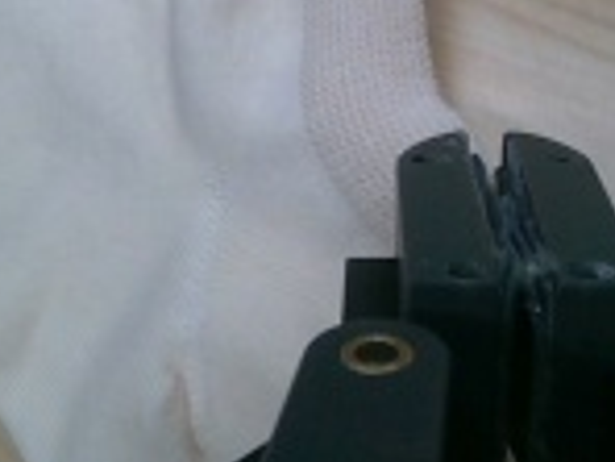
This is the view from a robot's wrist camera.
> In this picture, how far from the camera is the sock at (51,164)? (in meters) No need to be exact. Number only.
0.14
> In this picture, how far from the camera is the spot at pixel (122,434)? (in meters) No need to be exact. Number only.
0.10
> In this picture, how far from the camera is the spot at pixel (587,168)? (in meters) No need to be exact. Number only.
0.09
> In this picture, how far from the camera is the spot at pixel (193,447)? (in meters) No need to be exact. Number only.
0.10
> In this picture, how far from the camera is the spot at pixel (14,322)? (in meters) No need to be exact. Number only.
0.13
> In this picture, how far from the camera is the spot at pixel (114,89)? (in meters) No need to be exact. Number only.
0.14
